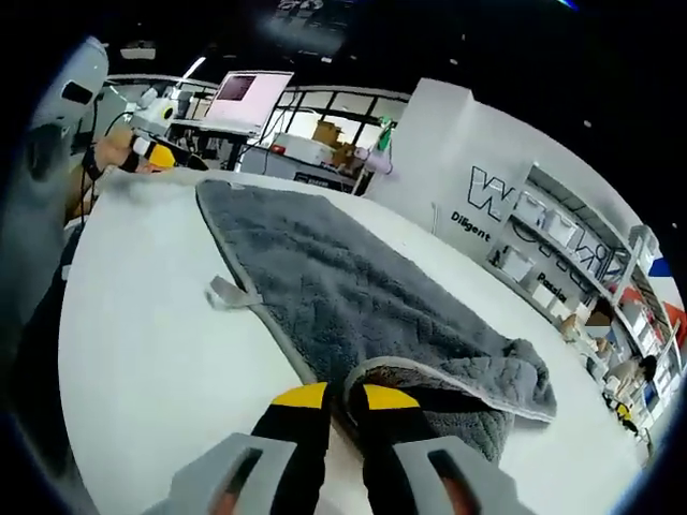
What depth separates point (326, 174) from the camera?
7.403 feet

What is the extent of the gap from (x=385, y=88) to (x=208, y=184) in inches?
158.23

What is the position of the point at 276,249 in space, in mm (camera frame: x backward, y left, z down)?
(-236, 74, -30)

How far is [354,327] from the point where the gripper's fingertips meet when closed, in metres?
0.05

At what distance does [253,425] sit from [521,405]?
0.20m

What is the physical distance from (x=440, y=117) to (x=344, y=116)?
2.20m

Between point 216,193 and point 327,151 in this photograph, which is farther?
point 327,151

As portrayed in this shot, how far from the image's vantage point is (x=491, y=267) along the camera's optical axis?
1791 millimetres

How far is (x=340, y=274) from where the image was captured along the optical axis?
251 mm

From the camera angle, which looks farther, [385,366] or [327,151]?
[327,151]

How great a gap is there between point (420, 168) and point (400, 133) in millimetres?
543

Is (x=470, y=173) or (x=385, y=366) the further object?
(x=470, y=173)

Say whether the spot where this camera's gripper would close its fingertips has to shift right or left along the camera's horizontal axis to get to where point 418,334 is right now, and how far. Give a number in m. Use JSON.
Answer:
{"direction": "right", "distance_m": 0.057}

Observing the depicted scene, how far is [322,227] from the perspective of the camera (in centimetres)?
35.4

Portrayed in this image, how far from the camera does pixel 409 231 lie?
2.529 feet

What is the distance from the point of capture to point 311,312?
175mm

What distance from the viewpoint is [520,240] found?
76.16 inches

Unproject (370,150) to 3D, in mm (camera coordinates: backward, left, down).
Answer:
(-2105, -270, -1329)

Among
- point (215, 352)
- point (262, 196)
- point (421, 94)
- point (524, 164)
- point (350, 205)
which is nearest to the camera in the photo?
point (215, 352)

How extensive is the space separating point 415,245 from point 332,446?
22.87 inches

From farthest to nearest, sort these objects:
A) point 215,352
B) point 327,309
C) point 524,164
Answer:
point 524,164 → point 327,309 → point 215,352

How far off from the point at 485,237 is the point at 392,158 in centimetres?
146.4

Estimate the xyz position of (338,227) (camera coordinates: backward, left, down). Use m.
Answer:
(-0.385, 0.011, -0.085)

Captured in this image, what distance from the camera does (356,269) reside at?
10.64 inches

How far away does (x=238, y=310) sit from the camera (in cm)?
15.1

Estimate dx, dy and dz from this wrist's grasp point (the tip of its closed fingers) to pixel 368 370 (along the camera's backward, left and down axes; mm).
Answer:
(17, -1, -7)

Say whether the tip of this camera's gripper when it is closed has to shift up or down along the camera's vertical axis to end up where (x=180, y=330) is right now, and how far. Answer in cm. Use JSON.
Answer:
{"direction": "up", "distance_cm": 2.2}
